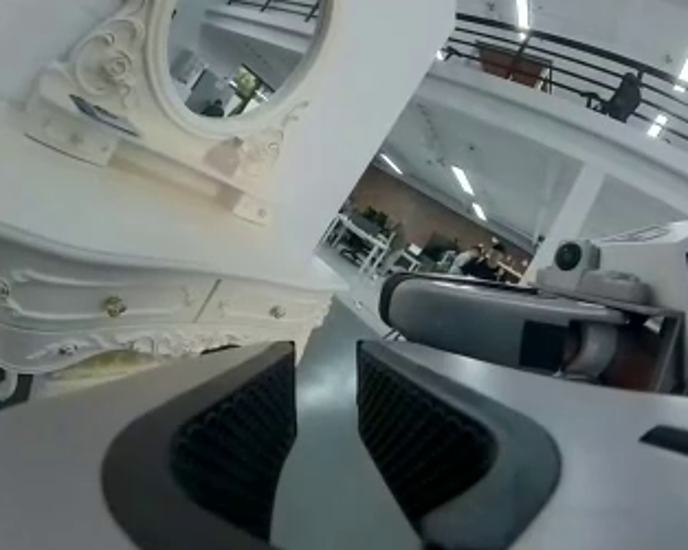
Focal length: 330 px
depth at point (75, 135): 18 in.
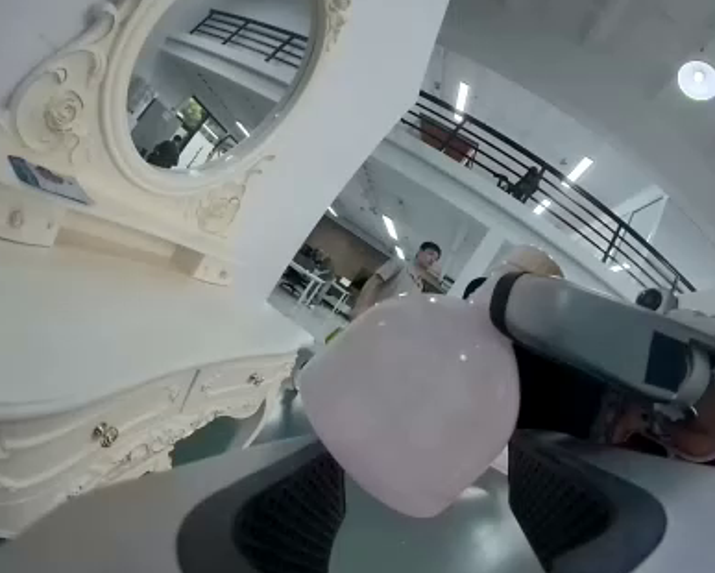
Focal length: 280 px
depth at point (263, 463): 3 in.
